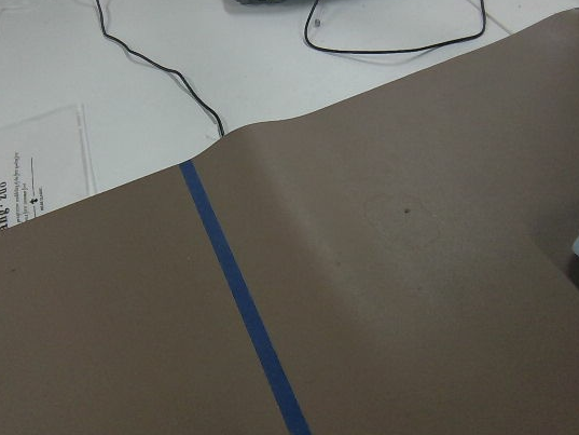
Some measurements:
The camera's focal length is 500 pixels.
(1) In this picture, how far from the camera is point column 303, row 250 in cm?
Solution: 32.0
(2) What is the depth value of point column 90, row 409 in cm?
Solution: 27.4
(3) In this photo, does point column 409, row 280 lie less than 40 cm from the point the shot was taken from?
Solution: Yep
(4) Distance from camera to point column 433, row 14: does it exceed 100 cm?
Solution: Nope
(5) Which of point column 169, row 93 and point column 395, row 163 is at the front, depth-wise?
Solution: point column 395, row 163
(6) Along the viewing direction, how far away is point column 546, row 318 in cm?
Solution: 27.9
